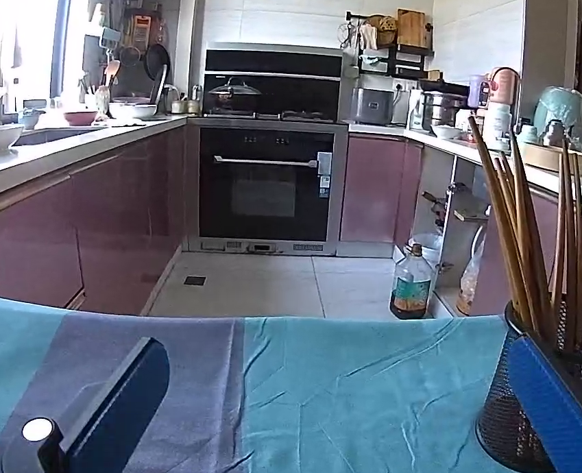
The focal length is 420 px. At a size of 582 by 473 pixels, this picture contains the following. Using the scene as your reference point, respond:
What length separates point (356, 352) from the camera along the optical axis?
1.139 ft

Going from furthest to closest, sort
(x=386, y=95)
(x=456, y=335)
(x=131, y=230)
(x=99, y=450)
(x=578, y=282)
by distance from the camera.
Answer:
1. (x=386, y=95)
2. (x=131, y=230)
3. (x=456, y=335)
4. (x=578, y=282)
5. (x=99, y=450)

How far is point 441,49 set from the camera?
2476 mm

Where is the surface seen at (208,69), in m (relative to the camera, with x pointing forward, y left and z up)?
(2.541, 0.549, 1.063)

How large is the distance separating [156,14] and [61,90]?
3.058ft

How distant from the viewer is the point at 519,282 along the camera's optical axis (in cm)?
23.3

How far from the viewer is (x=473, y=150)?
4.706 feet

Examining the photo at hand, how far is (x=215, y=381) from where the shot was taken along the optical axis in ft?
1.000

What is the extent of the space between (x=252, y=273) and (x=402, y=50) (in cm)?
178.0

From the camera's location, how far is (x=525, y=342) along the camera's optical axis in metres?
0.102

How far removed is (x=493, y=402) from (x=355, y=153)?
2.174 metres

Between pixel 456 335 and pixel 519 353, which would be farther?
pixel 456 335

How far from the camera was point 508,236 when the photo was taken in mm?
238

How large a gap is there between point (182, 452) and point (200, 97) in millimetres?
2604

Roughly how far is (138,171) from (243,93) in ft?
3.373

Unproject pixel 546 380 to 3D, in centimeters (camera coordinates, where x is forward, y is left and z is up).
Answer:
(8.7, -6.3, -3.7)

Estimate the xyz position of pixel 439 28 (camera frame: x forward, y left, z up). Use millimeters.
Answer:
(2479, -975, 1409)

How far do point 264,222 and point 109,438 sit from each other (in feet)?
7.774

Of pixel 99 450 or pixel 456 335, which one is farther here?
pixel 456 335

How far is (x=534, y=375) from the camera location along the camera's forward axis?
0.308 ft

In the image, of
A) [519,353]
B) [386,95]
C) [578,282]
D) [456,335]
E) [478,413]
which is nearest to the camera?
[519,353]

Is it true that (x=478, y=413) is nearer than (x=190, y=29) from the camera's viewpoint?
Yes

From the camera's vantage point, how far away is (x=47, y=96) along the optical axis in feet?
6.280
